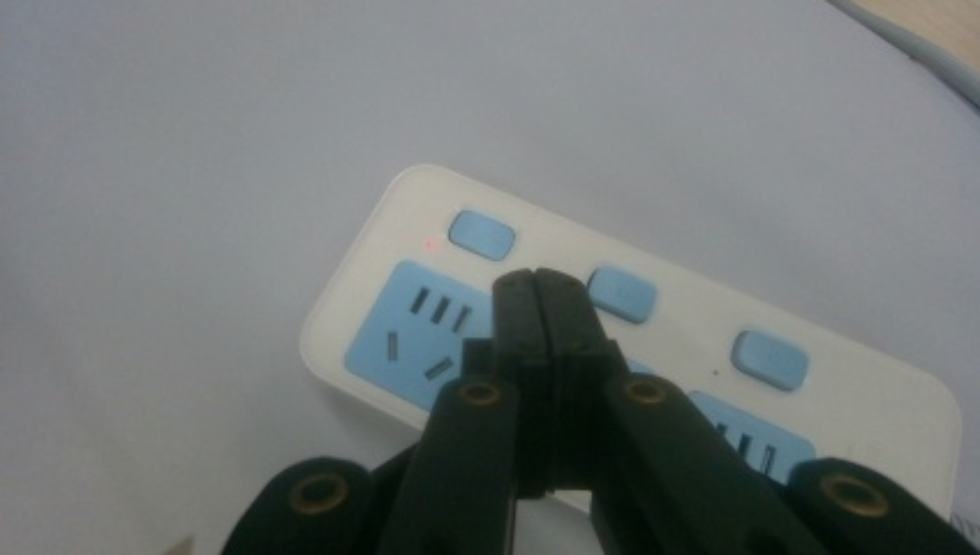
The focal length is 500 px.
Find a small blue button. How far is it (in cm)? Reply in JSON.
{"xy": [477, 234], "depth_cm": 14.5}
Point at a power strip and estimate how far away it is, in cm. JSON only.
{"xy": [805, 396], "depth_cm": 13.1}
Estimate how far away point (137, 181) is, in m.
0.183
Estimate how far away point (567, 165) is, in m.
0.188
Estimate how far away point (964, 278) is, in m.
0.175
